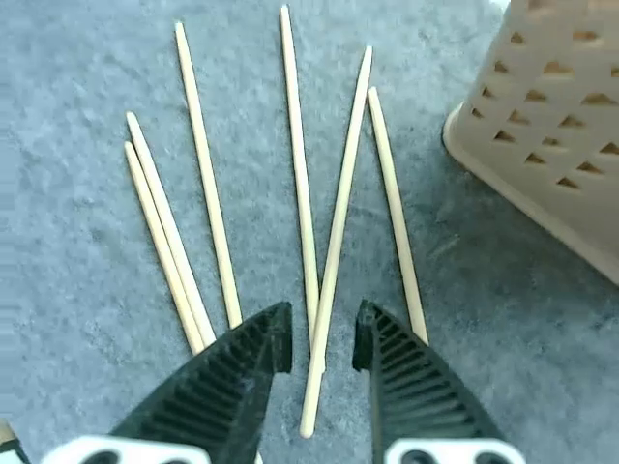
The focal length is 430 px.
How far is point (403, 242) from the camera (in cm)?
19.8
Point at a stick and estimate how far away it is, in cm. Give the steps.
Location: (327, 292)
Endpoints: (305, 437), (366, 48)
Apparent span = √((366 − 305)² + (437 − 48)²) = 394 px
Actual span ≈ 19.3 cm
Distance from the camera = focal length × actual span ÷ apparent span = 430 × 19.3 ÷ 394 = 21.1 cm
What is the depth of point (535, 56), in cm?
13.8
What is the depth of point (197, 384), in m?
0.09
